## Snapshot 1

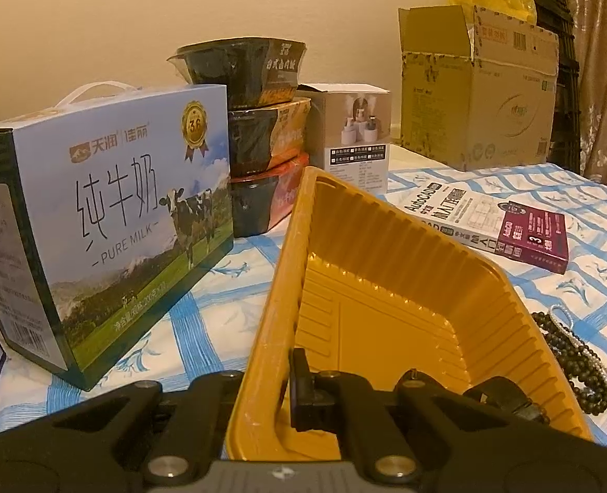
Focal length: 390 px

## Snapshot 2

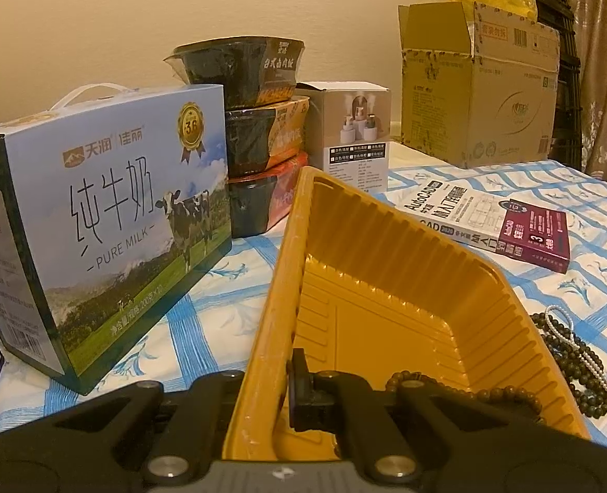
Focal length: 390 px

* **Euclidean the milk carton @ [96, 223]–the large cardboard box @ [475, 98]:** 33.2 inches
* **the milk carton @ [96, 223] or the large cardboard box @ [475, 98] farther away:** The large cardboard box
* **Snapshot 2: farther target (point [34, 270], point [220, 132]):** Point [220, 132]
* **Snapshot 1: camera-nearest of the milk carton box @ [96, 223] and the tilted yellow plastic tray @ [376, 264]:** The milk carton box
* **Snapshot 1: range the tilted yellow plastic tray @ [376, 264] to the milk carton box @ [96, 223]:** 9.2 inches
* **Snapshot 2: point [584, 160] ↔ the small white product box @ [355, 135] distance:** 69.0 inches
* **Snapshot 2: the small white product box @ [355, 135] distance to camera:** 23.7 inches
